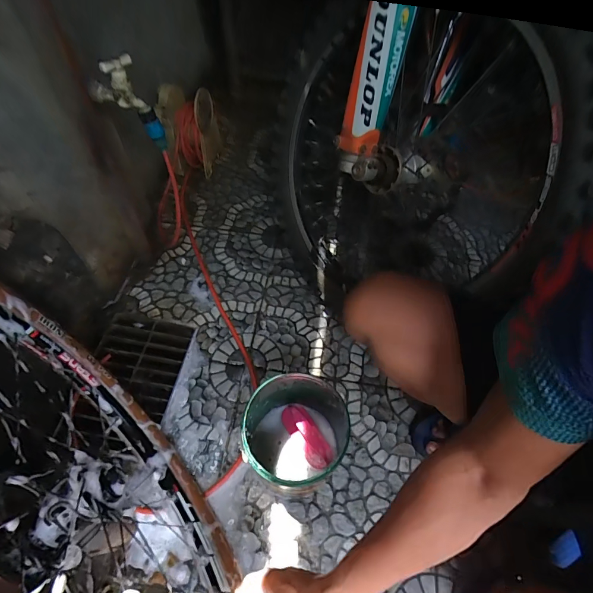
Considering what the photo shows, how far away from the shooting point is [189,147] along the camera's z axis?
1.06 metres

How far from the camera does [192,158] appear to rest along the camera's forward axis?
42.70 inches

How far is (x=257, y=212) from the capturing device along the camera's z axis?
42.42 inches

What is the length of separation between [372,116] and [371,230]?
46.5 cm

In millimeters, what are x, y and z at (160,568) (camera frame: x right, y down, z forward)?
(-231, 461, 586)

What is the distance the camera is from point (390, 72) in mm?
526

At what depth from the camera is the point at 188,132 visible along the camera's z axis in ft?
3.39

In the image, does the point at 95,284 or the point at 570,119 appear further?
the point at 95,284

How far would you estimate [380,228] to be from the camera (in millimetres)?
1021

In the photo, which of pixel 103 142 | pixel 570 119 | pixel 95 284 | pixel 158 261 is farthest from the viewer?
pixel 158 261

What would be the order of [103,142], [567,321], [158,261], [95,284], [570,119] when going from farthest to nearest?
[158,261], [95,284], [103,142], [570,119], [567,321]

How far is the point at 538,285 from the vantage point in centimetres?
24.8

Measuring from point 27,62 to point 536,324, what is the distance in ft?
2.46

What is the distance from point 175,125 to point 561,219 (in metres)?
0.99

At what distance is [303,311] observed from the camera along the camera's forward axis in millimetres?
875

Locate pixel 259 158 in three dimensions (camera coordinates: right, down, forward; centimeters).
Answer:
(-12.9, -47.8, 120.4)

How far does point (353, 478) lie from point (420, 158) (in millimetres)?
627

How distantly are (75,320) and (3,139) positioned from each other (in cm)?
38.2

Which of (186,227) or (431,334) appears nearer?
(431,334)

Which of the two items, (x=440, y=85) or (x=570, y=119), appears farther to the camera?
(x=440, y=85)

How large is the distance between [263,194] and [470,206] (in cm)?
62.7

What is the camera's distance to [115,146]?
786mm

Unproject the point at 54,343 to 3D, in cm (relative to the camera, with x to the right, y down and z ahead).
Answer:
(-37.1, 7.2, 53.1)
